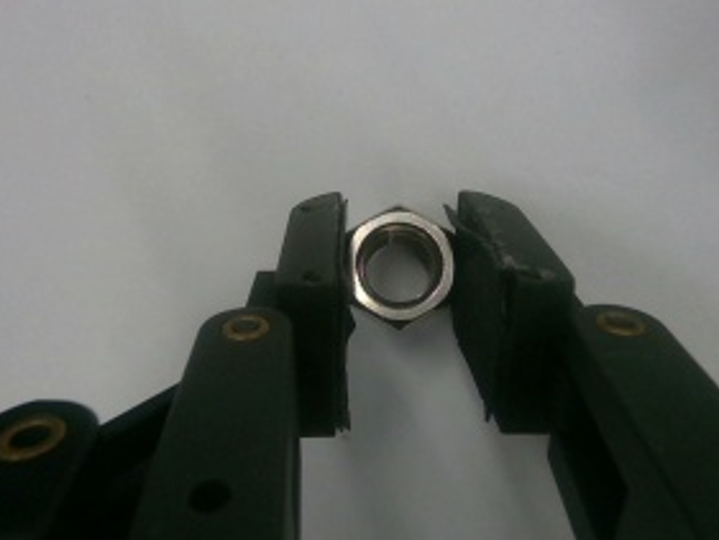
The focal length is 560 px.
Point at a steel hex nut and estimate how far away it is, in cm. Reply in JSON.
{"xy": [400, 229], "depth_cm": 9.7}
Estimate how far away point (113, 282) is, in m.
0.13
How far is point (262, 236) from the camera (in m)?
0.12
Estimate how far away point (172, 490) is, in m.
0.05
